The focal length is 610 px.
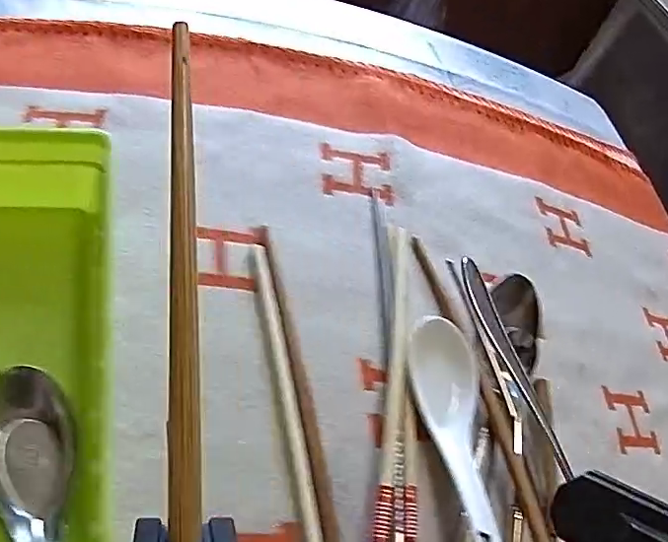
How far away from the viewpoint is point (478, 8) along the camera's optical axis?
3.277 feet

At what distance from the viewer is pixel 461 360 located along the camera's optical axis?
0.976 feet

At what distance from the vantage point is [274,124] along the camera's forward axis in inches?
14.48

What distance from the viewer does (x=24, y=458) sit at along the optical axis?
0.621 ft

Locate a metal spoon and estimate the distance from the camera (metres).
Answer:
[25,448], 0.191 metres

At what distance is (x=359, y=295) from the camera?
0.31 meters

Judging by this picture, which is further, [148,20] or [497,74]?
[497,74]

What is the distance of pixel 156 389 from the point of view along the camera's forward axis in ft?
0.78

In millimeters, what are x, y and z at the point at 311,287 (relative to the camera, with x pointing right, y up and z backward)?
(-11, -8, -301)

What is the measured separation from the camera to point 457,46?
565mm

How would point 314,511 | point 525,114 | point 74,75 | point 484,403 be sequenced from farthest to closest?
point 525,114
point 74,75
point 484,403
point 314,511

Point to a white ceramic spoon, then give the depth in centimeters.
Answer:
(447, 409), 28.0 centimeters

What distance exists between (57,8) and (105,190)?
24.0cm

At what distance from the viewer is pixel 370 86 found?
43.5 cm

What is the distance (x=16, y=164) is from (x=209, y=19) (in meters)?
0.24

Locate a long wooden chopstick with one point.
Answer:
(183,310)

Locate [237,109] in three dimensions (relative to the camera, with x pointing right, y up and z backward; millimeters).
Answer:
(-55, 101, -365)

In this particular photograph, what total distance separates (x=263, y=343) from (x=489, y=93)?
1.201 feet

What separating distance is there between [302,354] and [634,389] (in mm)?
239

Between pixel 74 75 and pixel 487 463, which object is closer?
pixel 487 463
